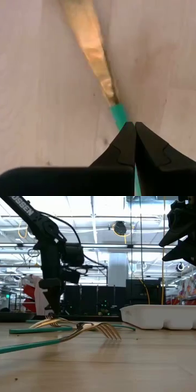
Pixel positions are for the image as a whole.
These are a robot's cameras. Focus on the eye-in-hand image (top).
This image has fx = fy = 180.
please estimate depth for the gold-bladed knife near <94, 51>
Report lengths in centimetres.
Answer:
Somewhere near 11.9 centimetres.
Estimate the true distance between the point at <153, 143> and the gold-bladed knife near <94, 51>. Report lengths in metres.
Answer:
I'd say 0.073 metres.
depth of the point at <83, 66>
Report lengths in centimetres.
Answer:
Depth: 12.3 centimetres.
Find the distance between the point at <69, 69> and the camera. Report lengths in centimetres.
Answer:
12.5 centimetres, roughly.
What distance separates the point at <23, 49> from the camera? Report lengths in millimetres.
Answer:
Maybe 127 millimetres.
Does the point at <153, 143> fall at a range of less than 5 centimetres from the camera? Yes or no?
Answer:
No.
